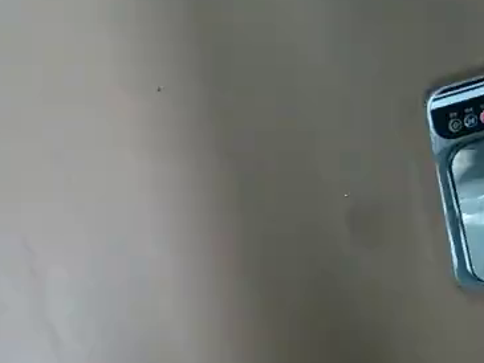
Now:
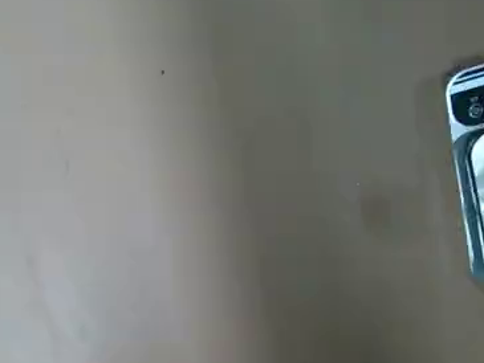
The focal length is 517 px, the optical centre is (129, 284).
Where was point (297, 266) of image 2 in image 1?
[289, 273]
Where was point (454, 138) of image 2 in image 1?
[435, 151]
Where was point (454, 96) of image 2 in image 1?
[434, 111]
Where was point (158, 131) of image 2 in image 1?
[155, 144]
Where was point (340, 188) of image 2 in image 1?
[328, 198]
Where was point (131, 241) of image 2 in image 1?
[129, 249]
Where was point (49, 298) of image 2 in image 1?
[50, 304]
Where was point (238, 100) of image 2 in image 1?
[230, 114]
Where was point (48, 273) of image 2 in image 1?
[49, 280]
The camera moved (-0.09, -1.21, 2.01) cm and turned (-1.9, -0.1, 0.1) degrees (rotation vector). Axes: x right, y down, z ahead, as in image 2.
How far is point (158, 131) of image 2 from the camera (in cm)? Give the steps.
Match in image 1: (155, 144)
Lens distortion: small
Without the rotation = (155, 144) rotated by (1.9, 0.1, -0.1) degrees = (156, 125)
Disparity in y = 125 − 131 = -6 px, too small to triangulate
Depth by eye ≈ 50.7 cm
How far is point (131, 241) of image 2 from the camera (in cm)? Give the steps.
Match in image 1: (129, 249)
Lens distortion: small
Without the rotation = (129, 249) rotated by (1.9, 0.1, -0.1) degrees = (130, 232)
Disparity in y = 232 − 241 = -9 px, too small to triangulate
Depth by eye ≈ 53.4 cm
